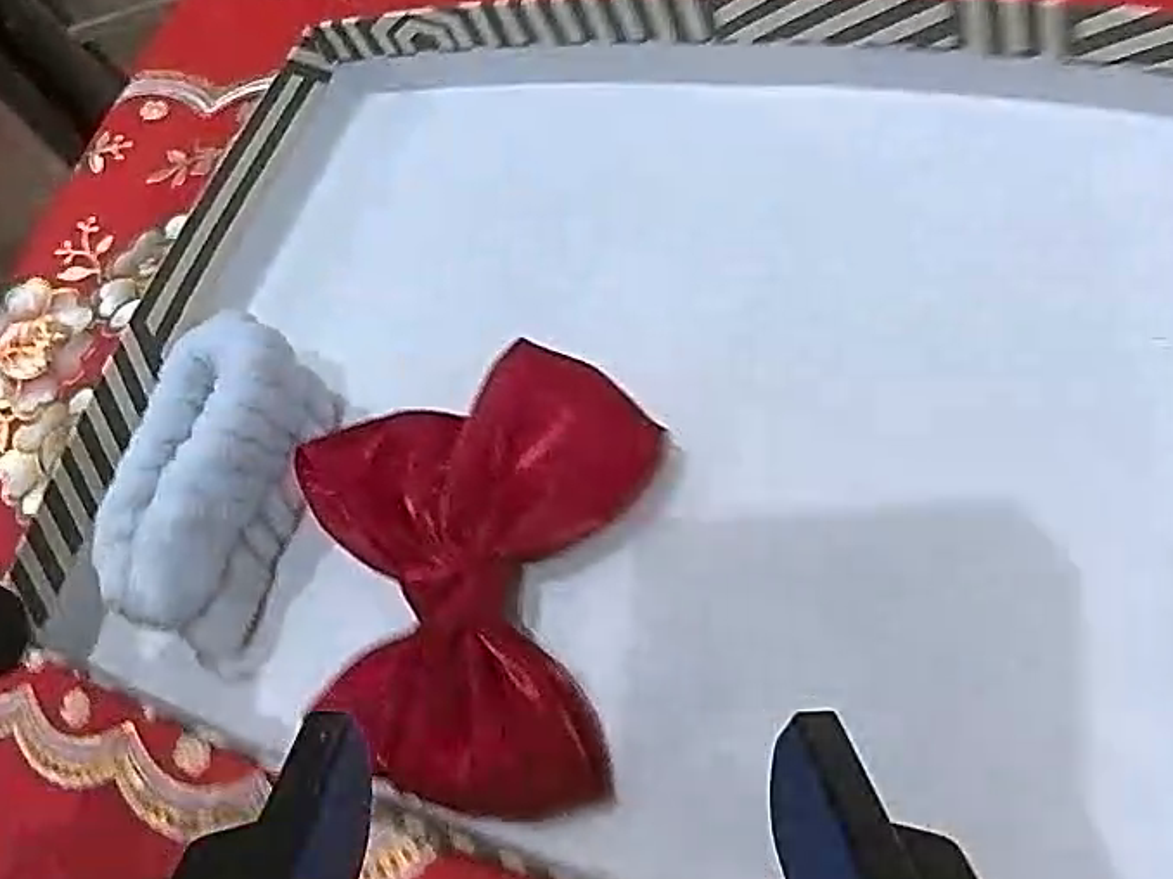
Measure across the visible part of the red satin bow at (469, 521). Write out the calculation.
Actual size ≈ 10.4 cm
Opposite edges: (424, 798), (496, 361)
Apparent size = √((496 - 424)² + (798 - 361)²) = 443 px
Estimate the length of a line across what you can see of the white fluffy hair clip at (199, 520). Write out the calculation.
Actual size ≈ 8.2 cm
Opposite edges: (157, 635), (271, 326)
Apparent size = √((271 - 157)² + (635 - 326)²) = 329 px
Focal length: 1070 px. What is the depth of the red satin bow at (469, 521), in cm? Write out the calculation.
Depth = focal length × actual size / apparent size = 1070 × 10.4 / 443 = 25.1 cm
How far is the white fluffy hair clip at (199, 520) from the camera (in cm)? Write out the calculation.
Depth = focal length × actual size / apparent size = 1070 × 8.2 / 329 = 26.7 cm
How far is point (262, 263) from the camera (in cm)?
34.4
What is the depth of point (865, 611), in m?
0.221
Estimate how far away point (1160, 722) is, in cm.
18.6
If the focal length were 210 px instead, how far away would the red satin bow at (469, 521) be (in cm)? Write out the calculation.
Depth = focal length × actual size / apparent size = 210 × 10.4 / 443 = 4.9 cm
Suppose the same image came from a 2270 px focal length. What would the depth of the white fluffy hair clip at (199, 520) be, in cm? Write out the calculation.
Depth = focal length × actual size / apparent size = 2270 × 8.2 / 329 = 56.6 cm
